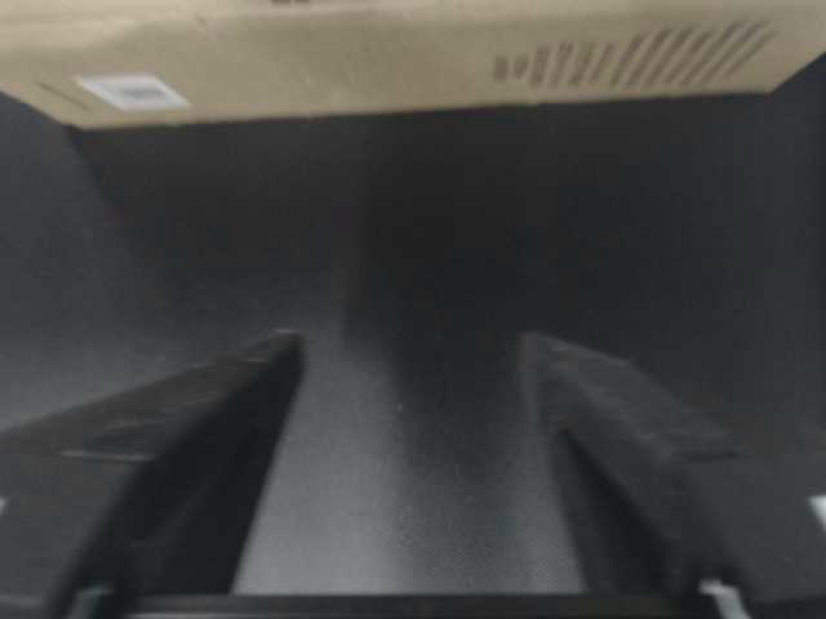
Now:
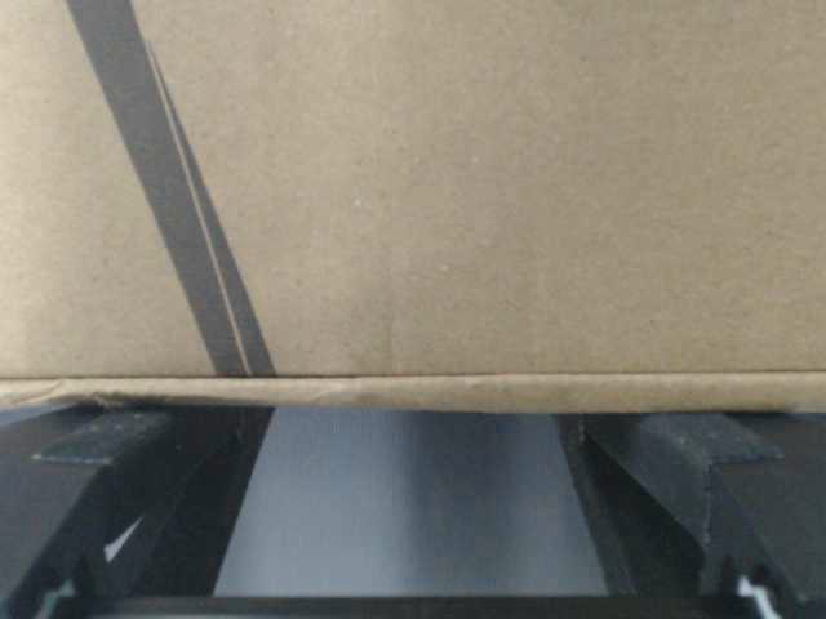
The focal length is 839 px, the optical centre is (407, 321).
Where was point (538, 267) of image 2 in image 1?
out of view
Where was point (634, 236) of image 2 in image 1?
out of view
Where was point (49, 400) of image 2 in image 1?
moved
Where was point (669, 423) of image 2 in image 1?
on the gripper
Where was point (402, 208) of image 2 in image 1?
out of view
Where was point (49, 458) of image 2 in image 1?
on the gripper
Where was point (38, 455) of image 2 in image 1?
on the gripper
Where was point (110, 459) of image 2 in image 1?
on the gripper
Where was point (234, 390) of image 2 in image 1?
moved
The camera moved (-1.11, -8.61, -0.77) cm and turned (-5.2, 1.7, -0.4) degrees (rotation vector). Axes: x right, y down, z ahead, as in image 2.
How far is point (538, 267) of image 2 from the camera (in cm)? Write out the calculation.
Same point in image 1: out of view, so can't triangulate
Depth by eye: about 9.6 cm
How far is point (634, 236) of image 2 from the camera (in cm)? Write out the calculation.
Same point in image 1: out of view, so can't triangulate
Depth by eye: about 9.4 cm
